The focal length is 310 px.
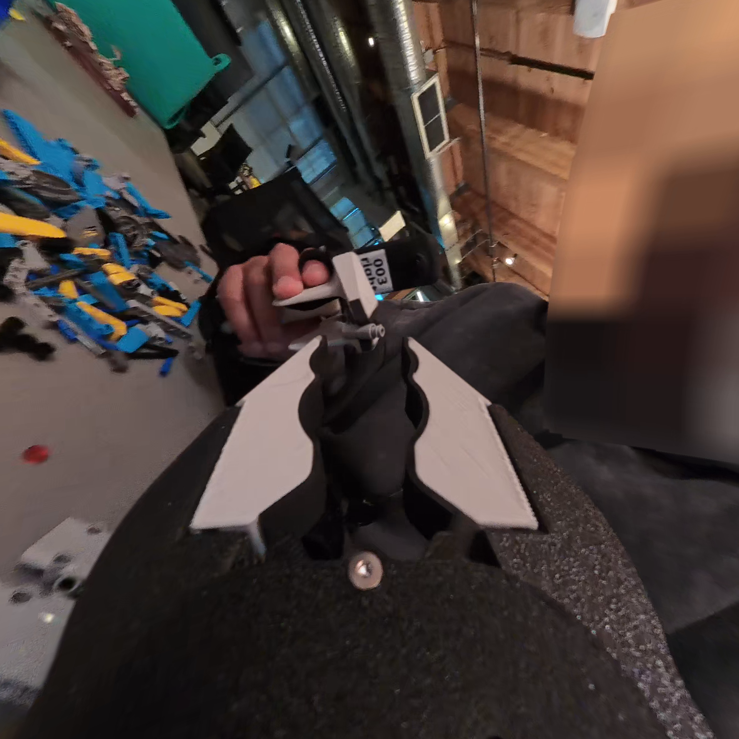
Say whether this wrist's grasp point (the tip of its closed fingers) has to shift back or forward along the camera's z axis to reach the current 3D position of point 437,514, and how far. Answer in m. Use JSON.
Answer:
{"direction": "back", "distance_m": 0.083}

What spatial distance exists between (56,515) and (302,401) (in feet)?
0.446

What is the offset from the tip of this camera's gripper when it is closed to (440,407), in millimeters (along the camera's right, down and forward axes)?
(21, 26, -60)

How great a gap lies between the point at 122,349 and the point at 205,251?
403 millimetres

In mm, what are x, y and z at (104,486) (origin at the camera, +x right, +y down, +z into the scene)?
(-138, 61, 161)

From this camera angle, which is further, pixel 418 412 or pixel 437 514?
pixel 418 412

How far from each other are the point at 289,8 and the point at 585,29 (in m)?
4.346

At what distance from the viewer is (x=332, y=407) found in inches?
17.90

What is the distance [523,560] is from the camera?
0.186 ft

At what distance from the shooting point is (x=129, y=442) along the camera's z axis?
189mm

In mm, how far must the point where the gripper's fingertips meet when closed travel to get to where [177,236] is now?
495

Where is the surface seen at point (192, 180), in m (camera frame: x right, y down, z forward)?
(-1.797, -1.914, 3.144)

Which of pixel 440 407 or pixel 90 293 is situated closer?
pixel 440 407

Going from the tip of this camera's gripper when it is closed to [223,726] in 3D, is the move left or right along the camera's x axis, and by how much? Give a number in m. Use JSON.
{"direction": "left", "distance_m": 0.018}

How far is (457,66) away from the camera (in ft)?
11.430

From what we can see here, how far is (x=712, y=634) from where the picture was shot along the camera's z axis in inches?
7.65

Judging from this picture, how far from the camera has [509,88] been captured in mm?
3145

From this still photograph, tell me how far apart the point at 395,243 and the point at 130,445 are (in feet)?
0.813

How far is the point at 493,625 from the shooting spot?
0.149 ft

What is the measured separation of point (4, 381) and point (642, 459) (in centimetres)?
43.6

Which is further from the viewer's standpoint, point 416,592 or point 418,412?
point 418,412

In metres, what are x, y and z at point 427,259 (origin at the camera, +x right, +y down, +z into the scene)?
(0.051, -0.098, 0.277)

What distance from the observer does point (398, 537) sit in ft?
1.037

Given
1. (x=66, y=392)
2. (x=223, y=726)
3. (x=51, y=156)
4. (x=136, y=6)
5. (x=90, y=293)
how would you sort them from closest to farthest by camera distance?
(x=223, y=726)
(x=66, y=392)
(x=90, y=293)
(x=51, y=156)
(x=136, y=6)

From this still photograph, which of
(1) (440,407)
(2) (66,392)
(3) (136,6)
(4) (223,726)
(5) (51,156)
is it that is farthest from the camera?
(3) (136,6)

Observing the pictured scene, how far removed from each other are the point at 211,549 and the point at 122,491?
0.503 feet

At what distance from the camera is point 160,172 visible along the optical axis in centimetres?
66.4
